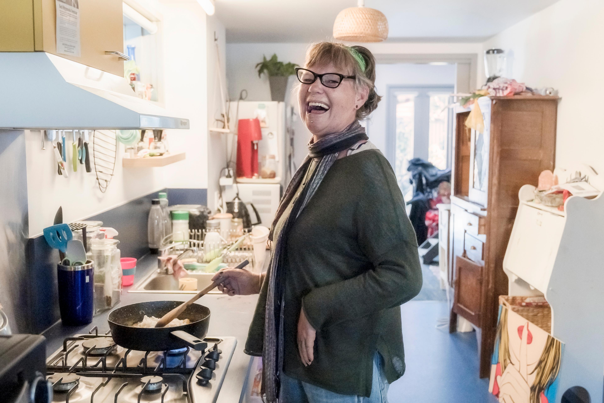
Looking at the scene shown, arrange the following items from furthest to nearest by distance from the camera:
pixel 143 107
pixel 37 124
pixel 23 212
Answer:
pixel 23 212, pixel 143 107, pixel 37 124

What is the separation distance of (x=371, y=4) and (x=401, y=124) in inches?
177

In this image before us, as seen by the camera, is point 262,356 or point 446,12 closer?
point 262,356

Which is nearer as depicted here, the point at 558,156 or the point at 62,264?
the point at 62,264

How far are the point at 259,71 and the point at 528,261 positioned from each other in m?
3.19

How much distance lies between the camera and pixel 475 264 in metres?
3.64

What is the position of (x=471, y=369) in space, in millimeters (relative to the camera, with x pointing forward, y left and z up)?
(3488, -1102, -1088)

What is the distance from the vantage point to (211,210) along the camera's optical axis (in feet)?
12.0

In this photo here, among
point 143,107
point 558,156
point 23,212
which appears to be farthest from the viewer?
point 558,156

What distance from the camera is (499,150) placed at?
3.36m

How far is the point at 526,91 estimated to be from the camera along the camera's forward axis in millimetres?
3508

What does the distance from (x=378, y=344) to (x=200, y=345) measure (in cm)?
43

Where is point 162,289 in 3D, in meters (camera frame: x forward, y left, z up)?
(2.26, 0.58, -0.37)

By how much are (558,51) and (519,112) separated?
0.69 metres

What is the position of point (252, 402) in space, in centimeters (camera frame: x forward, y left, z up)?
(163, 15, -61)

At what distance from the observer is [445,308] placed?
475 cm

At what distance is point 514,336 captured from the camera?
9.51 ft

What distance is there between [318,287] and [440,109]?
7.36m

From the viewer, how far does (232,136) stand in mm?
5062

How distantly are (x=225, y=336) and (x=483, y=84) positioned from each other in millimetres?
4376

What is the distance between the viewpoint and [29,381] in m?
0.79

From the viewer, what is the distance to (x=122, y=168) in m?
2.50

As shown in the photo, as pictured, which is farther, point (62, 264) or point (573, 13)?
point (573, 13)
